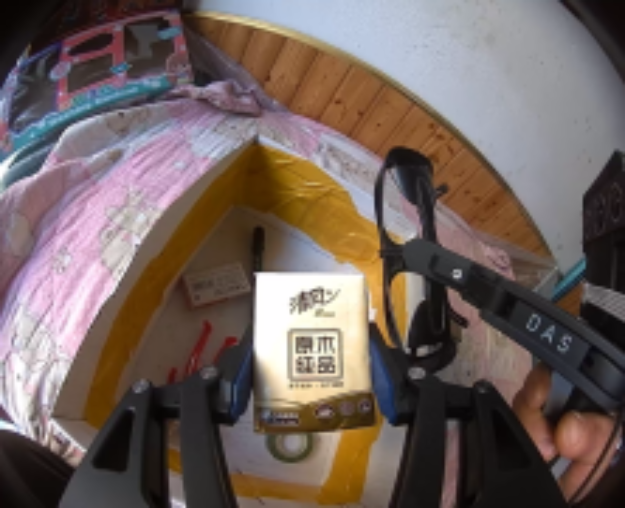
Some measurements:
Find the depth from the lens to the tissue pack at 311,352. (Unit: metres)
0.096 metres

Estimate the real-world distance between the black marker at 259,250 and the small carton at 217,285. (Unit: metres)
0.073 metres

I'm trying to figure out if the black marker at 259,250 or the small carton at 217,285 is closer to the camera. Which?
the small carton

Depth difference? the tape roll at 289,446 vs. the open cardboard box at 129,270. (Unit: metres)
0.080 metres

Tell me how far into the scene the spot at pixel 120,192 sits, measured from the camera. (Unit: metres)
0.248 metres

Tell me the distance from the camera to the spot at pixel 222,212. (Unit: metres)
0.277 metres

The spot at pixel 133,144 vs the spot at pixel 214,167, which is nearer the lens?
the spot at pixel 214,167

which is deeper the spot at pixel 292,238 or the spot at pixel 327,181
the spot at pixel 292,238

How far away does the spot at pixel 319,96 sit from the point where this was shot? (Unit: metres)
0.515 metres

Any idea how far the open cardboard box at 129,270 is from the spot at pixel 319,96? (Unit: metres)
0.613 metres

